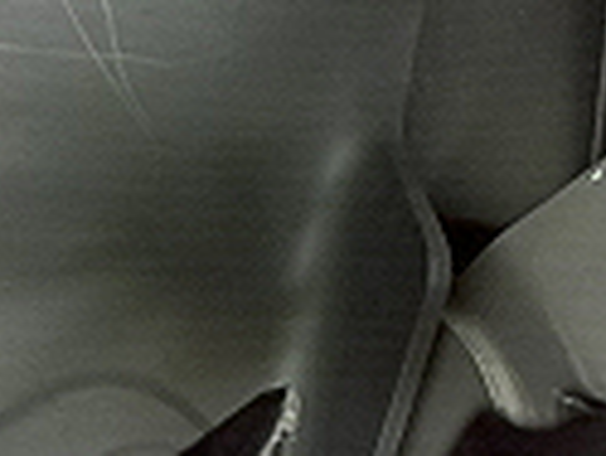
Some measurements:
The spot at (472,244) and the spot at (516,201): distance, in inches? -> around 1.5in
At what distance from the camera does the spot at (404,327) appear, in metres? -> around 0.155m
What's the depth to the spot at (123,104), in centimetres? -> around 14.2cm
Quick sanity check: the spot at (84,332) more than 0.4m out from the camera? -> no
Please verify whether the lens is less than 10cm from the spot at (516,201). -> no
